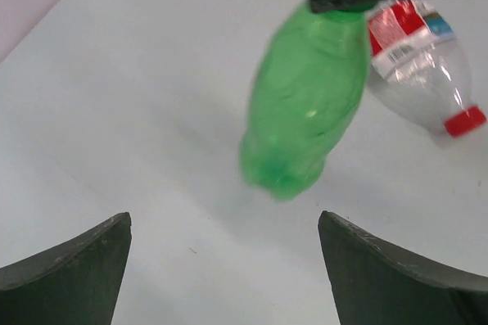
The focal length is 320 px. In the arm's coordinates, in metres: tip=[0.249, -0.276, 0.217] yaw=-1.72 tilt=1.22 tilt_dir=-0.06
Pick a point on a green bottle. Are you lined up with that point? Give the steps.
Green bottle: at (309, 86)
Where the gripper would land if lowered vertically: (271, 259)
Gap right in the image ~ 0.045 m
Gap up in the image ~ 0.078 m
Image right, in the arm's axes = (cos(yaw), sin(yaw)) = (cos(-1.72), sin(-1.72)) = (-0.149, -0.989)
Image up, in the arm's axes = (-sin(yaw), cos(yaw)) = (0.989, -0.149)
Move = gap right * image right + gap up * image up = 0.045 * (-0.149, -0.989) + 0.078 * (0.989, -0.149) = (0.070, -0.056) m
Target = tip + move = (0.249, -0.276) + (0.070, -0.056) = (0.319, -0.332) m
Distance to move = sqrt(0.070**2 + (-0.056)**2) = 0.090 m
Lined up (within 0.02 m)? 0.090 >= 0.02, so no
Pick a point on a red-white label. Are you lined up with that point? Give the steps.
Red-white label: at (404, 24)
Where the gripper would land if lowered vertically: (271, 259)
Gap right in the image ~ 0.152 m
Gap up in the image ~ 0.224 m
Image right, in the arm's axes = (cos(yaw), sin(yaw)) = (cos(-1.72), sin(-1.72)) = (-0.149, -0.989)
Image up, in the arm's axes = (-sin(yaw), cos(yaw)) = (0.989, -0.149)
Move = gap right * image right + gap up * image up = 0.152 * (-0.149, -0.989) + 0.224 * (0.989, -0.149) = (0.199, -0.184) m
Target = tip + move = (0.249, -0.276) + (0.199, -0.184) = (0.448, -0.460) m
Distance to move = sqrt(0.199**2 + (-0.184)**2) = 0.271 m
Lined up (within 0.02 m)? 0.271 >= 0.02, so no
